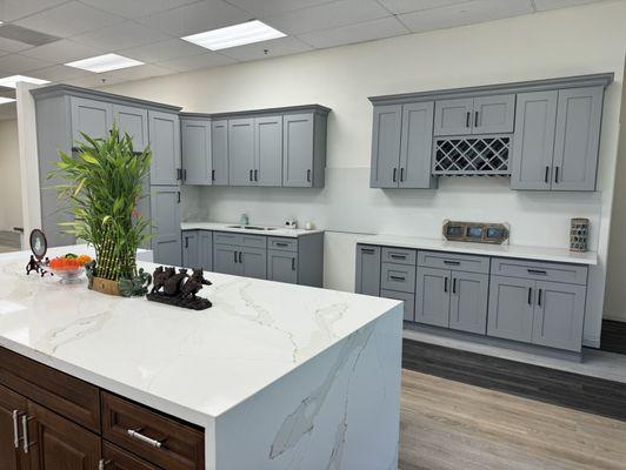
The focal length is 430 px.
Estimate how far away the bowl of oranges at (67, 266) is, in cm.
219.1
